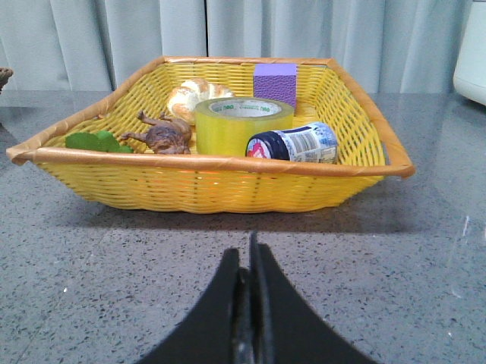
Moving your eyes upward from the bottom of the picture, which do you hit first: the purple cube located at (273,80) or the brown toy animal located at (163,135)? Answer: the brown toy animal
If the arm must grab whichever item is horizontally nearer the left edge of the image, which does it take, the purple cube located at (273,80) or the green leaf located at (95,142)? Answer: the green leaf
To move the green leaf located at (95,142) closer to the middle of the picture, which way would it have to go, right or left? Answer: right
Which way would you flick the bread roll located at (194,95), right or left from the camera's view, to shrink its gap to the purple cube located at (273,80)? Answer: right
If a level laser beam moves downward across the image from its top, which of the brown toy animal located at (163,135) or the purple cube located at (273,80) does it cross first? Answer: the purple cube
